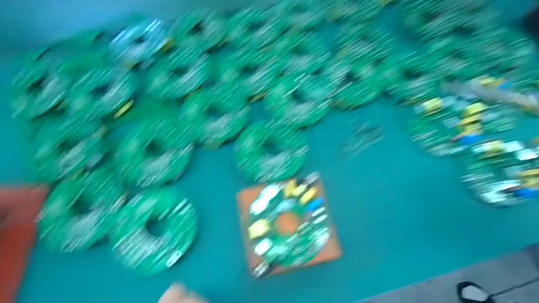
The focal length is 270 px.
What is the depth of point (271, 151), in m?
0.257
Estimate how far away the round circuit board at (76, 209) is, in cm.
23.2
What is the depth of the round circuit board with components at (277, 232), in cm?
21.9
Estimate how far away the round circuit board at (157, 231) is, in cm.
22.5
